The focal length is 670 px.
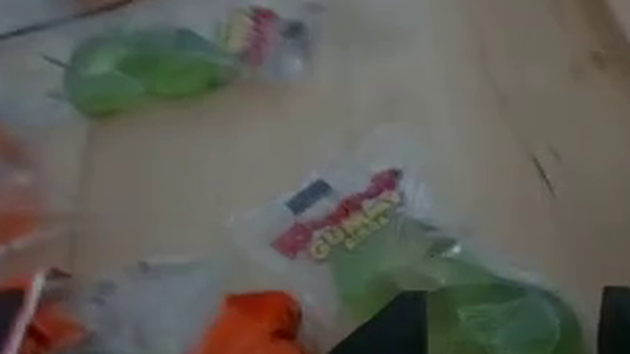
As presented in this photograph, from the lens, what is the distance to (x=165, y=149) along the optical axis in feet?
0.57

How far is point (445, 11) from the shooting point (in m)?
0.18

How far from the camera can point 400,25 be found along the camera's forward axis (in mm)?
178

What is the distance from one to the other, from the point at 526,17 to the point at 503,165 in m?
0.05

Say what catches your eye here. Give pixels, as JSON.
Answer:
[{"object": "clear wrapper", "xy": [470, 334]}]

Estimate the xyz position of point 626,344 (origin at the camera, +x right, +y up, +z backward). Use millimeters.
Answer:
(40, -22, -81)

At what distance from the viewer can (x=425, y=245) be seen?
0.407ft

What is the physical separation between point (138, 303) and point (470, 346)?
7.0 cm

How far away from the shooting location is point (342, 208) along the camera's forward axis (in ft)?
0.45

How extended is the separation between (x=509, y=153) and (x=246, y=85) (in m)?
0.07

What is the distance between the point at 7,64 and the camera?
0.705 feet

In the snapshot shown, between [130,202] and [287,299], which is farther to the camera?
[130,202]

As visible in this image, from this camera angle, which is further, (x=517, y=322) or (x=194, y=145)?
(x=194, y=145)

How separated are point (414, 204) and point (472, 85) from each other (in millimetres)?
39

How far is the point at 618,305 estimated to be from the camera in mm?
90

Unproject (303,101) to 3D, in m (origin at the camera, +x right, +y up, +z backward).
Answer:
(-0.002, 0.019, -0.170)

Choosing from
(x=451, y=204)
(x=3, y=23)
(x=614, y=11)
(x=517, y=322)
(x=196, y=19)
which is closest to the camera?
(x=517, y=322)

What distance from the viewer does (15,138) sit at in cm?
18.9
